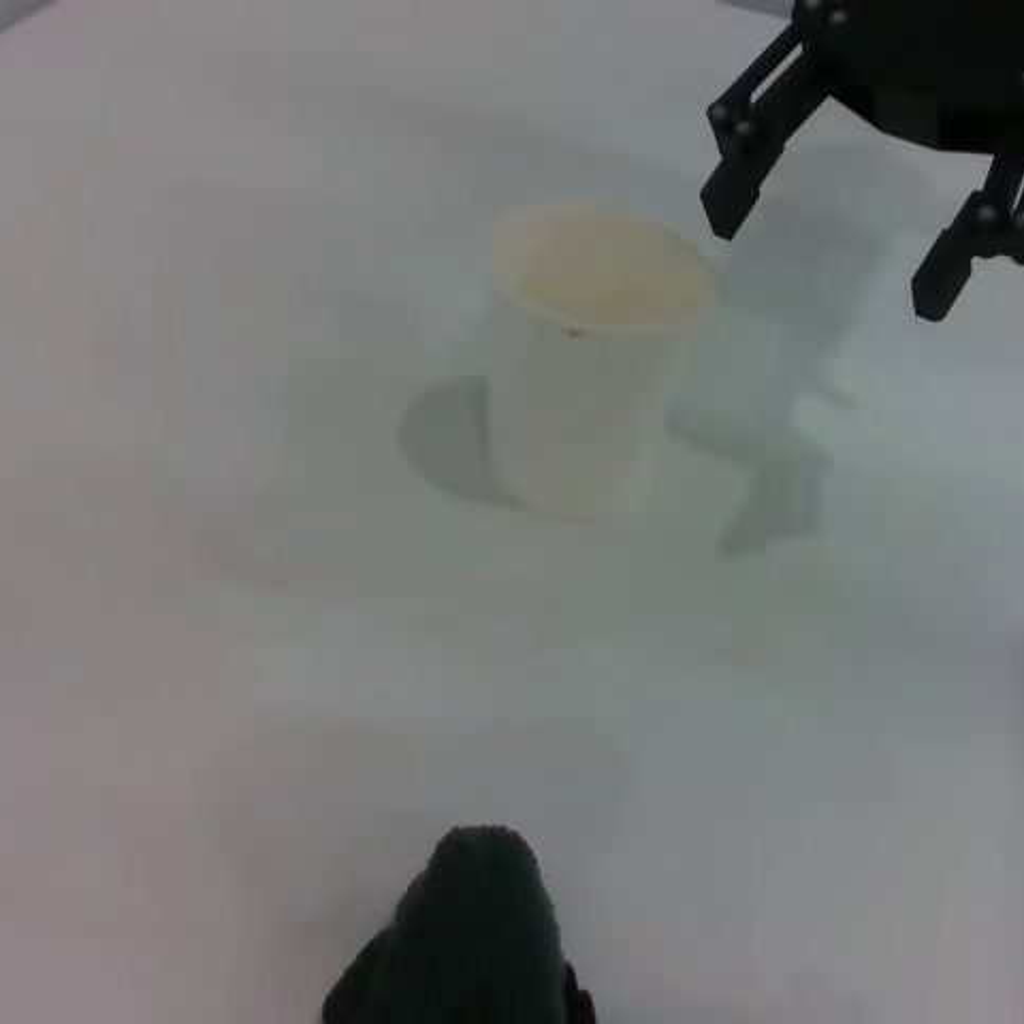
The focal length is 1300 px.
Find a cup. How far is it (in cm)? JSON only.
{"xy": [602, 293], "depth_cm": 42.8}
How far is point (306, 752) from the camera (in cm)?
33.7
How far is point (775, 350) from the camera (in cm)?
52.8
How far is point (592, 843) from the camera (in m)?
0.331
